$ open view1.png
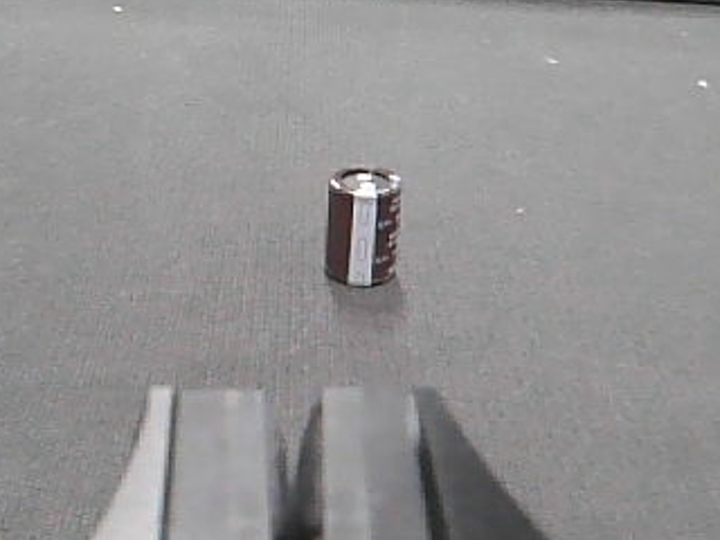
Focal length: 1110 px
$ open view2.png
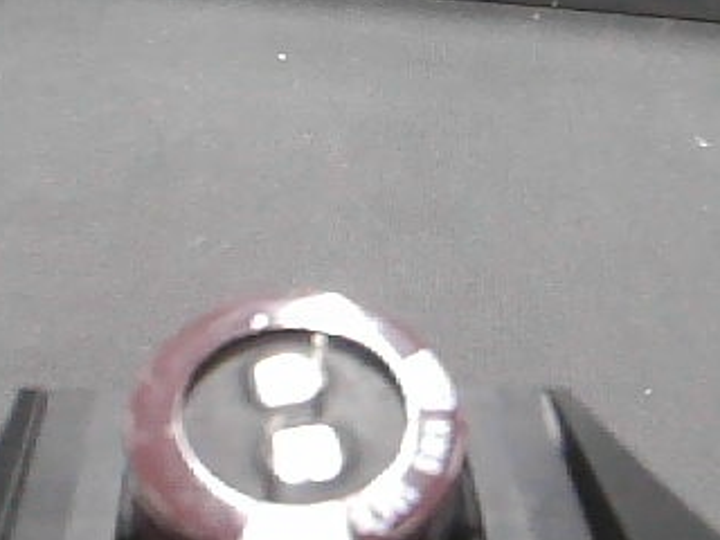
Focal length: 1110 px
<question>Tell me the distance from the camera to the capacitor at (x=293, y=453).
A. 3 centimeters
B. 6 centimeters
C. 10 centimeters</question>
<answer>C</answer>
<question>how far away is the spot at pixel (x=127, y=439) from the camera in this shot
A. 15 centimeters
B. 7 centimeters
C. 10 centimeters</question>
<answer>C</answer>
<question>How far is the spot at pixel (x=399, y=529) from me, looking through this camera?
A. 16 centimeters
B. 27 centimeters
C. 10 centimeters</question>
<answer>C</answer>
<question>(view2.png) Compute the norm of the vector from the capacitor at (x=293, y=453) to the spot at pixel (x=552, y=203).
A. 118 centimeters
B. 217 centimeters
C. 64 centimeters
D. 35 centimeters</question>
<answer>C</answer>
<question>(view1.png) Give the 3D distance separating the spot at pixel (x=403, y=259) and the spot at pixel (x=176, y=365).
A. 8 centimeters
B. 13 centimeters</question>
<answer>B</answer>
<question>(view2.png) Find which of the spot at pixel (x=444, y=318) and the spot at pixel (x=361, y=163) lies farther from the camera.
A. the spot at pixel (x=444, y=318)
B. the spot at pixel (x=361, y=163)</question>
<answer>B</answer>
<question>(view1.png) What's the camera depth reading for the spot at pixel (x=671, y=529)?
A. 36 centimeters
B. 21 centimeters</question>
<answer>A</answer>
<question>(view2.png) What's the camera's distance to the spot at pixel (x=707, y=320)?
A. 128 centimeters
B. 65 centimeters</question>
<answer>B</answer>
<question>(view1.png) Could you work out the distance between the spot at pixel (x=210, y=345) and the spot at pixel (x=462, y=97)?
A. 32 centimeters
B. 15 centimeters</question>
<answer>A</answer>
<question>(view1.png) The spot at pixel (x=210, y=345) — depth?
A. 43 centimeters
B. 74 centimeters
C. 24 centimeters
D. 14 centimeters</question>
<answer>A</answer>
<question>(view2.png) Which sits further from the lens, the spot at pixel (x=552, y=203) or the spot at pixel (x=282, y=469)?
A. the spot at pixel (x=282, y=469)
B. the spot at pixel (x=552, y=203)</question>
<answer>B</answer>
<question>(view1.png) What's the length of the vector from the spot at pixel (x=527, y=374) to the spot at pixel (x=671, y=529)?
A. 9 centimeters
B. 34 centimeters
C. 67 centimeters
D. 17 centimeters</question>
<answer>A</answer>
